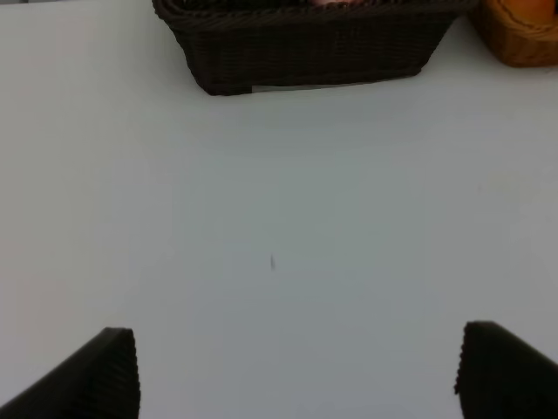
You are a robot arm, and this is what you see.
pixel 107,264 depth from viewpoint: 0.40 meters.
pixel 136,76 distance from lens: 0.53 meters.
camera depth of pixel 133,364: 0.12 meters.
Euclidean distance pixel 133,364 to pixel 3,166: 0.40 meters.
